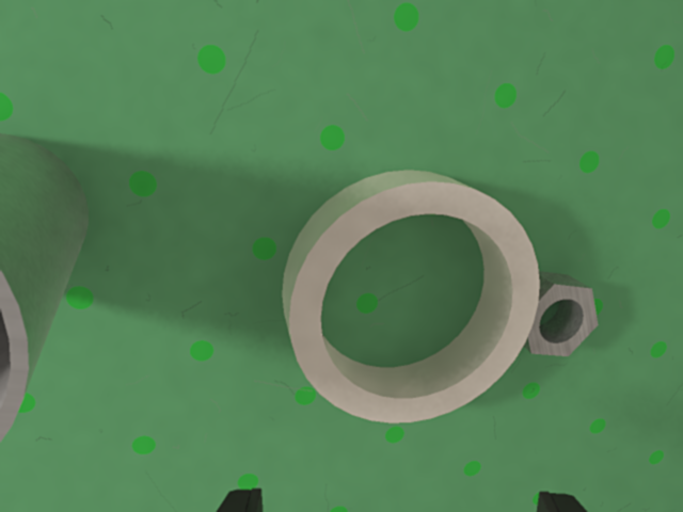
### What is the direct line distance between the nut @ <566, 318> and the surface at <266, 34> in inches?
Approx. 6.8 inches.

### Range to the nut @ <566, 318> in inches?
Approx. 9.2 inches.

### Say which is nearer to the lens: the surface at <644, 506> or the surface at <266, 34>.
The surface at <266, 34>.

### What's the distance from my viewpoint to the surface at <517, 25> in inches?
Approx. 7.7 inches.

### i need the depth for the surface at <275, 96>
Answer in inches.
Approx. 7.3 inches.

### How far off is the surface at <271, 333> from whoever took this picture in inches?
Approx. 8.4 inches.

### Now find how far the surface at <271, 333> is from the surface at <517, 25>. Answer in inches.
Approx. 6.0 inches.

